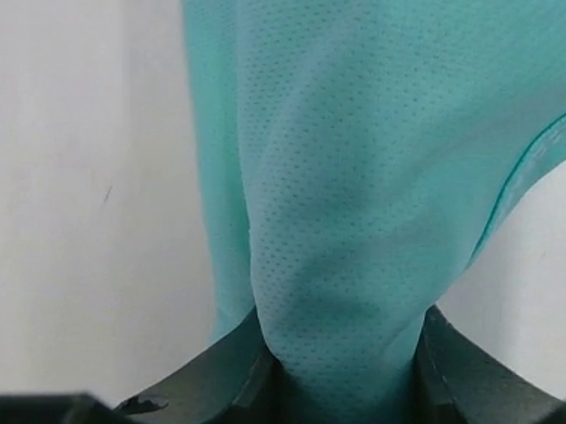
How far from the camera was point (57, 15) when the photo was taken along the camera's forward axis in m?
0.163

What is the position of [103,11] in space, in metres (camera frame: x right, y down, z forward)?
(-0.046, -0.052, 0.160)

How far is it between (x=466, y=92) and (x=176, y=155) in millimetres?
95

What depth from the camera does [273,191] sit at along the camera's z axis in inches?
3.55

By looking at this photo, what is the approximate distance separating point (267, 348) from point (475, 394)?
0.037 m

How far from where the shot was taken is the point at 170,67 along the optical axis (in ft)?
0.523

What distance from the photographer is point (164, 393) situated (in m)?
0.080

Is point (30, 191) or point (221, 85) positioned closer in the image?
point (221, 85)

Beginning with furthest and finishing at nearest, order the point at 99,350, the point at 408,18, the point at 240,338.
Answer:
the point at 99,350
the point at 240,338
the point at 408,18

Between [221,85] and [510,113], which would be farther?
[221,85]

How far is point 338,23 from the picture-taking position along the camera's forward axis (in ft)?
0.276

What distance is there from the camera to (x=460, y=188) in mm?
93

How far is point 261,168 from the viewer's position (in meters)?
0.091

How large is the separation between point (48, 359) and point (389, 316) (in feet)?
0.430

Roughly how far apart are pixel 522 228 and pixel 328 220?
0.274 ft

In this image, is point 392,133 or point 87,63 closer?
point 392,133

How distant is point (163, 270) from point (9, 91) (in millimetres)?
64

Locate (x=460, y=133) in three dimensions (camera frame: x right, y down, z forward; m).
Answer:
(0.028, -0.012, 0.089)

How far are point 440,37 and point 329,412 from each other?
0.060m

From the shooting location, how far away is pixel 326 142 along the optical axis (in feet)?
0.282

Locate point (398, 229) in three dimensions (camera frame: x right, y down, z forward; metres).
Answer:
(0.018, 0.003, 0.088)

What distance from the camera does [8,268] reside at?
18.0 cm

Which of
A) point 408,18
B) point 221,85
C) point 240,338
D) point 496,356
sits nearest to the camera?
point 408,18
